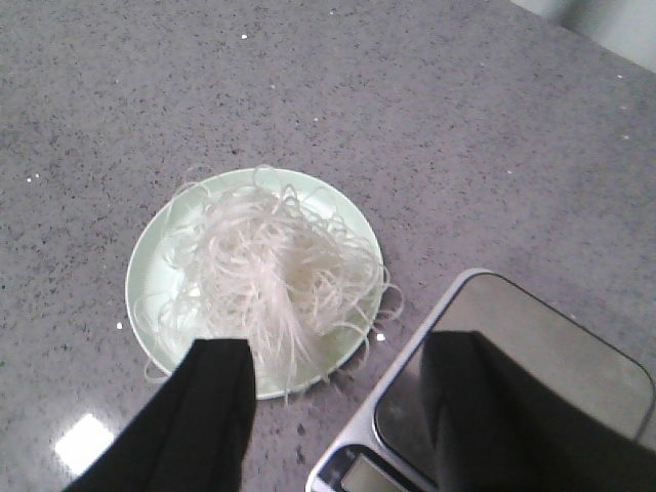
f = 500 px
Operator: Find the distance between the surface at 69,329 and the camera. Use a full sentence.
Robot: The surface at 69,329 has a depth from the camera of 14.2 in.
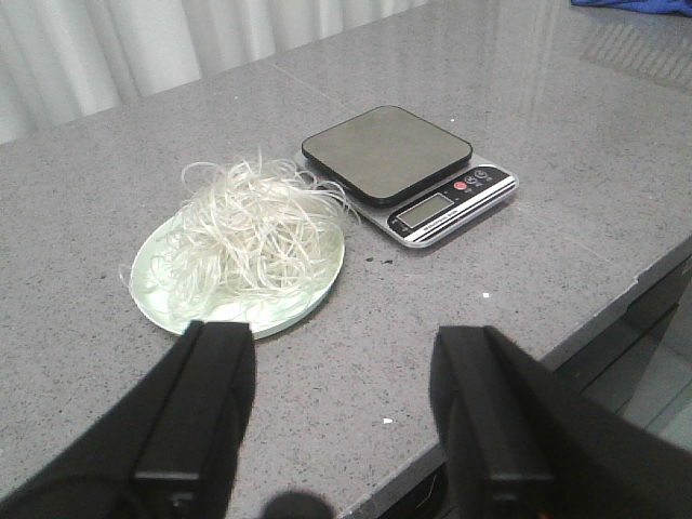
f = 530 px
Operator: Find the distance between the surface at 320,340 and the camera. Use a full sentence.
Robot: The surface at 320,340 has a depth from the camera of 16.2 in.
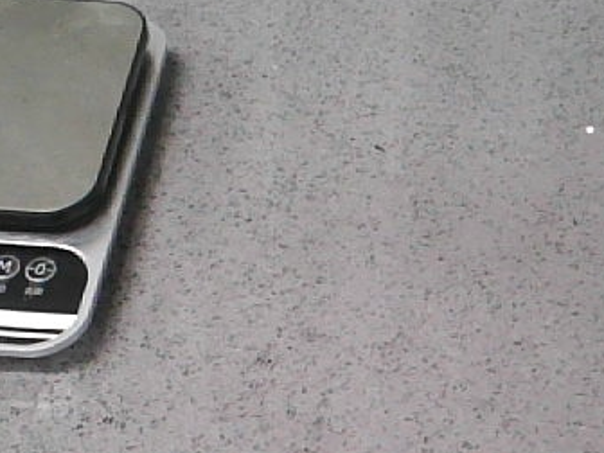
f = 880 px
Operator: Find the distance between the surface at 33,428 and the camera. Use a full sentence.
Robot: The surface at 33,428 has a depth from the camera of 13.2 in.
